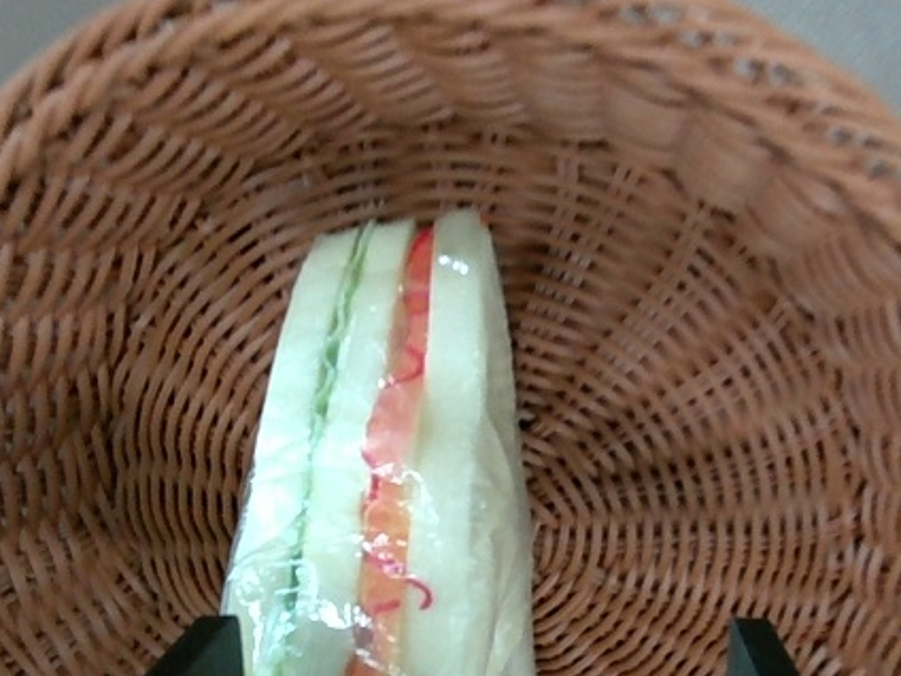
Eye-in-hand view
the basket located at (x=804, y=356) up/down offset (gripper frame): Up by 4.6cm.
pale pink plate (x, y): No pale pink plate in this image.
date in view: No.
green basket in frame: No.
